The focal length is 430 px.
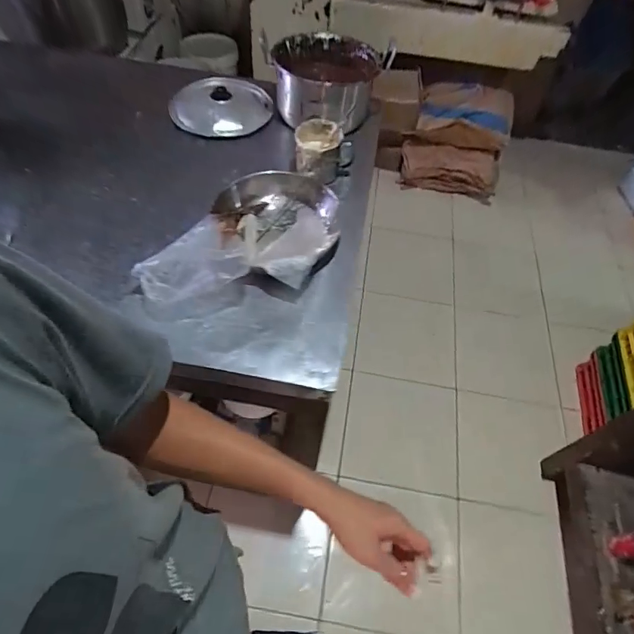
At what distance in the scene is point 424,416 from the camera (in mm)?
1647

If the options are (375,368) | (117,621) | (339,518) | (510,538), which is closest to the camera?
(117,621)

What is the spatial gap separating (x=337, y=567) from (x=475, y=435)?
689 millimetres

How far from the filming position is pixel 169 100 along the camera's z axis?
115.9cm

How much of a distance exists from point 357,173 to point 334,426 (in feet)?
3.183

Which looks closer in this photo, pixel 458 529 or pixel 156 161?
pixel 156 161

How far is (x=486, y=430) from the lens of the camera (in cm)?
163.0

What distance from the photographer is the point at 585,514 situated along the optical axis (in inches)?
49.70

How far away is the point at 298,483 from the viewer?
455 mm

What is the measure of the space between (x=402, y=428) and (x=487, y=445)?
30.8 cm

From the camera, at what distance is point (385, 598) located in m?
1.288

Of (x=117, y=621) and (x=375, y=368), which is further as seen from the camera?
(x=375, y=368)

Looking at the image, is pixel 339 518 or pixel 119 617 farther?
pixel 339 518

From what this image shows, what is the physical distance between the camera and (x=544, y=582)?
1.334m

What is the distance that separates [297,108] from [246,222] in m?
0.374

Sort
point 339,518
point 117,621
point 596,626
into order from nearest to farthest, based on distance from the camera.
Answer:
point 117,621 < point 339,518 < point 596,626

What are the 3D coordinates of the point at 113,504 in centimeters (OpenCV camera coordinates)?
(-11.6, 10.7, 24.7)

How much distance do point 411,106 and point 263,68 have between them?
2.782 ft

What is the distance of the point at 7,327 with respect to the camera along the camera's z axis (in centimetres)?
23.4

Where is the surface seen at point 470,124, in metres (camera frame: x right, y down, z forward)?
(0.727, -0.909, 2.041)

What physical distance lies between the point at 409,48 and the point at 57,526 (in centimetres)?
240.6

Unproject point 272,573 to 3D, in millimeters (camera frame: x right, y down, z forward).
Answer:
(-133, 771, 1298)

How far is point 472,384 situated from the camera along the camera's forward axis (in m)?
1.735
